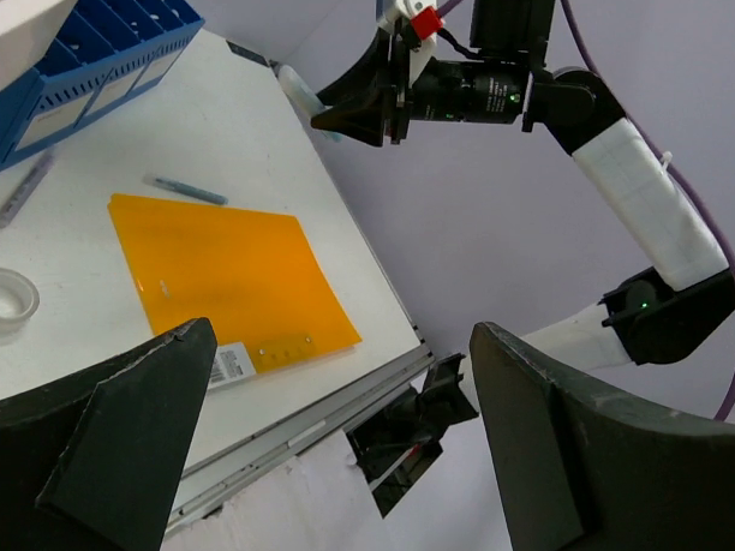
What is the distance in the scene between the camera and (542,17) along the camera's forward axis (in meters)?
0.404

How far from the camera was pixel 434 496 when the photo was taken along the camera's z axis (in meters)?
0.694

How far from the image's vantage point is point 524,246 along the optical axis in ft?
2.810

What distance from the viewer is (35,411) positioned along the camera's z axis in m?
0.074

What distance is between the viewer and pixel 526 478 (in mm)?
101

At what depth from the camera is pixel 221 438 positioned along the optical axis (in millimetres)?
476

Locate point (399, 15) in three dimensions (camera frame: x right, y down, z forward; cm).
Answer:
(2.4, -19.8, 35.7)

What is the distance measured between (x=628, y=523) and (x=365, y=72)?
1.488 ft

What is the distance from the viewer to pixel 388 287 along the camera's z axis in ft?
2.969

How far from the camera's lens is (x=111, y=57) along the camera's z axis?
1.449 ft

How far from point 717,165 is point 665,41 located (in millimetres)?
202

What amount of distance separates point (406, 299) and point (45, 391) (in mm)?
900

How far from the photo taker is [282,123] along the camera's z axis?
91.4cm

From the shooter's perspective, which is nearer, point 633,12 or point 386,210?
point 633,12

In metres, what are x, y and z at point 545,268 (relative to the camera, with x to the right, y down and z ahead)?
(0.317, -0.013, 0.842)

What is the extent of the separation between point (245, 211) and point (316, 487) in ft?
1.278

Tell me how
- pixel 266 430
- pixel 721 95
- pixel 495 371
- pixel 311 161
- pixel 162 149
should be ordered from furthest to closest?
pixel 311 161 → pixel 721 95 → pixel 162 149 → pixel 266 430 → pixel 495 371

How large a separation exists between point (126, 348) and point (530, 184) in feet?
2.271

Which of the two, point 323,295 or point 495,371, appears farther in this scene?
point 323,295

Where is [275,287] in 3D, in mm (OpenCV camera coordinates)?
(-127, 17, 651)

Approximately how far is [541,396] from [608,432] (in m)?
0.024

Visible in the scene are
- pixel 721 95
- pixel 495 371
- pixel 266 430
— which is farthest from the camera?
pixel 721 95

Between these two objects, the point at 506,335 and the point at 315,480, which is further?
the point at 315,480
